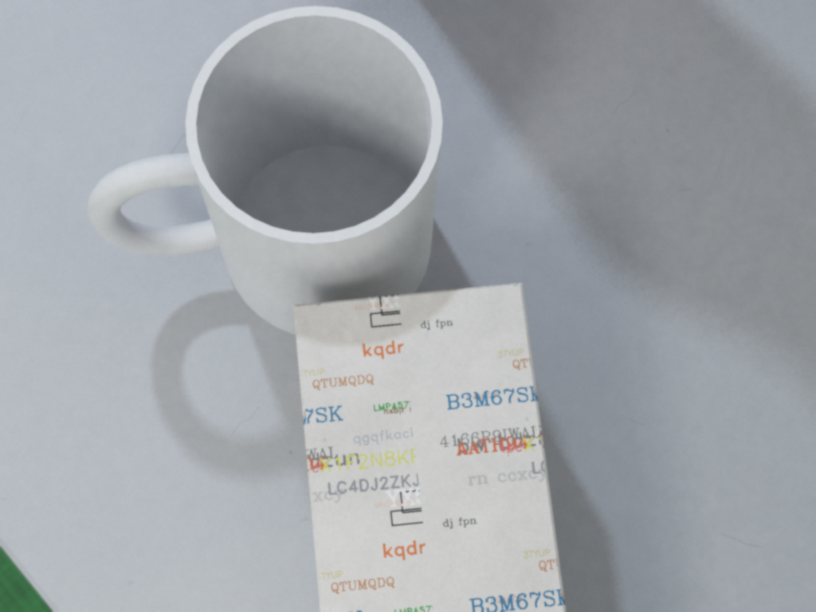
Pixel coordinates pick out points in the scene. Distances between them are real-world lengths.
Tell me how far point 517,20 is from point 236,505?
207 mm

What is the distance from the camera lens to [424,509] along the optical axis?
0.423 m

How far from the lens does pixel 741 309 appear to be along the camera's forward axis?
52.2cm

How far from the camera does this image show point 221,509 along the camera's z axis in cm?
50.0

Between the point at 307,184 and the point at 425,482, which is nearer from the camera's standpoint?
the point at 425,482

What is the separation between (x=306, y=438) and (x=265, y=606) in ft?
0.292

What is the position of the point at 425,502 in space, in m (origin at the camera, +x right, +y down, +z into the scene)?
(0.005, 0.056, 0.424)

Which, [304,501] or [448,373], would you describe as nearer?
[448,373]

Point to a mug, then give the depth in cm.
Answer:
[300,163], 53.1 cm

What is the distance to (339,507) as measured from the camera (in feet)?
1.388

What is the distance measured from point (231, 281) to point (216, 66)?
108 mm

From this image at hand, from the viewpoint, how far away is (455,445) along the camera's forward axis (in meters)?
0.429

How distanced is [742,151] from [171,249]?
209mm

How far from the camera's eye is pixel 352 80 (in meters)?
0.477

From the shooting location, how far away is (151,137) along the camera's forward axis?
53.7 centimetres

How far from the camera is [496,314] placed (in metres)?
0.440

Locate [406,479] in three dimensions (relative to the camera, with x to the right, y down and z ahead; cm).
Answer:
(-0.1, 5.0, 42.5)
